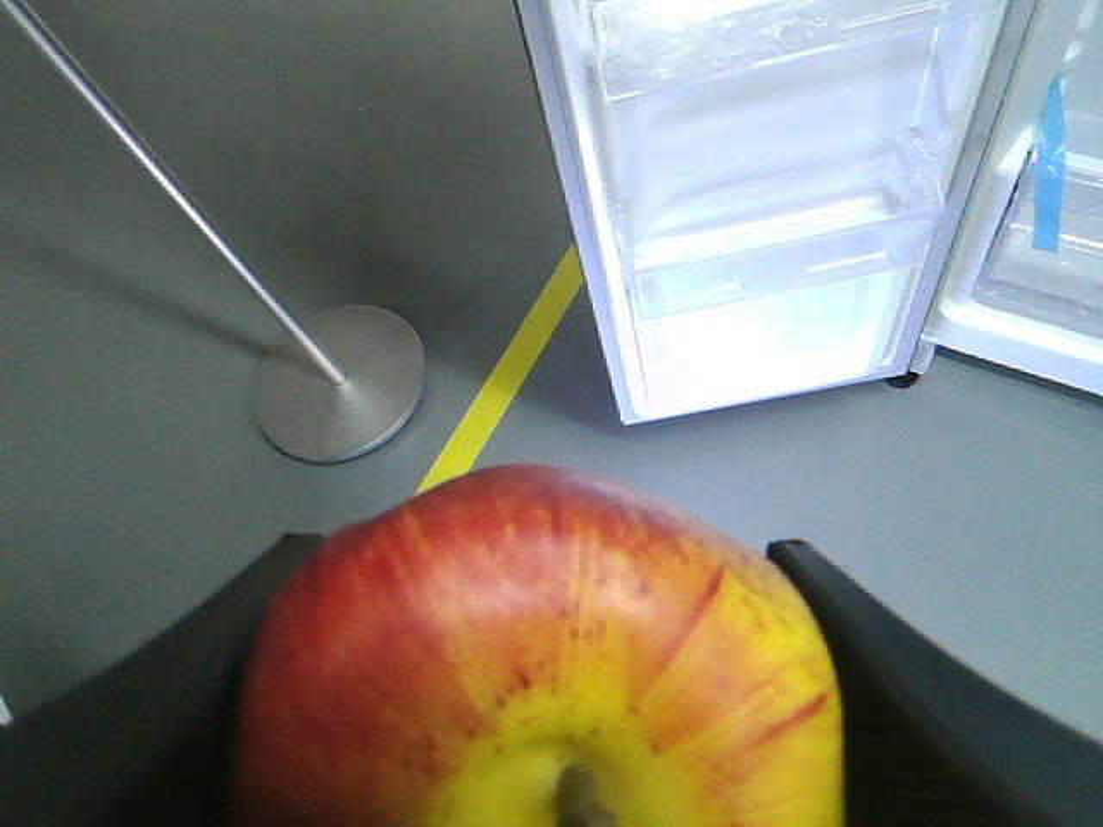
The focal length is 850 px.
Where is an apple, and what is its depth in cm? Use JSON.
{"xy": [529, 646], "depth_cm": 8.5}
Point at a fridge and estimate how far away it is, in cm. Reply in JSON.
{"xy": [821, 193], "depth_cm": 80.9}
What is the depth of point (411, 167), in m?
1.59
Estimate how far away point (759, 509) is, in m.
1.13
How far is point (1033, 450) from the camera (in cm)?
110.2
